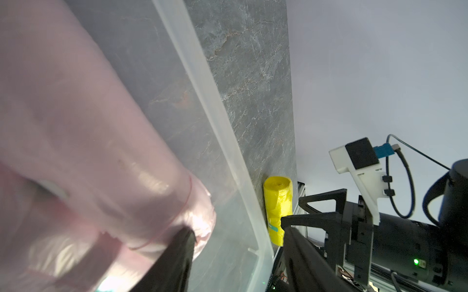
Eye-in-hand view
Prompt: Do we move right or left to line up with the yellow roll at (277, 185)?
Response: Right

Prompt: distance camera the yellow roll
Response: Roughly 29.7 cm

